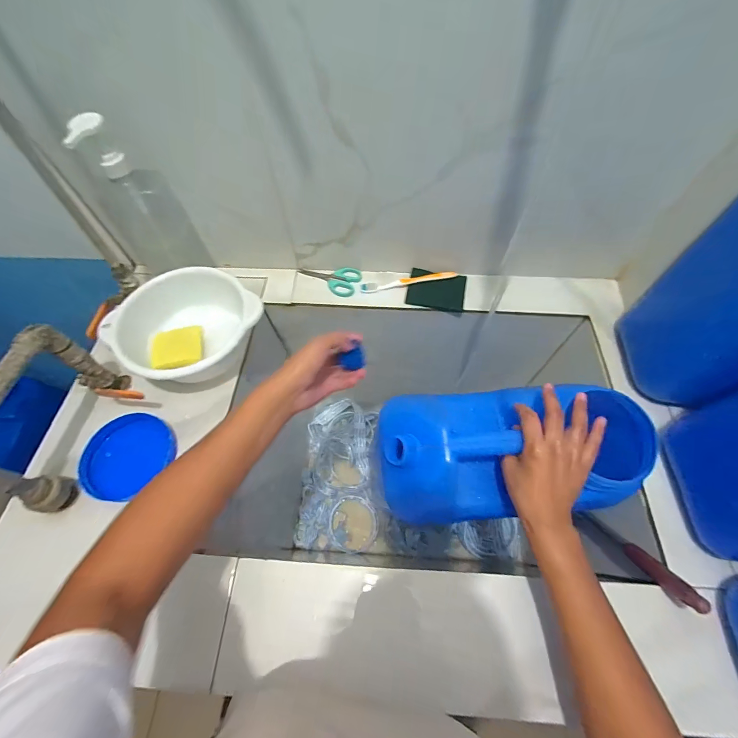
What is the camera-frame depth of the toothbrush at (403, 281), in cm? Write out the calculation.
Opposite edges: (360, 290), (458, 274)
Actual size across the view: about 18.1 cm
Apparent size = sqrt((458 - 360)^2 + (290 - 274)^2) = 99 px
Focal length: about 350 px
Depth = focal length * actual size / apparent size = 350 * 18.1 / 99 = 64.0 cm
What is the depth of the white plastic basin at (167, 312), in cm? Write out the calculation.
Opposite edges: (100, 325), (256, 324)
Actual size across the view: about 24.4 cm
Apparent size = sqrt((256 - 100)^2 + (325 - 324)^2) = 156 px
Depth = focal length * actual size / apparent size = 350 * 24.4 / 156 = 54.7 cm
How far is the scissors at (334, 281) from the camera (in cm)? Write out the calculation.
Opposite edges: (298, 272), (361, 272)
Actual size across the view: about 11.9 cm
Apparent size = 361 - 298 = 63 px
Depth = focal length * actual size / apparent size = 350 * 11.9 / 63 = 66.1 cm
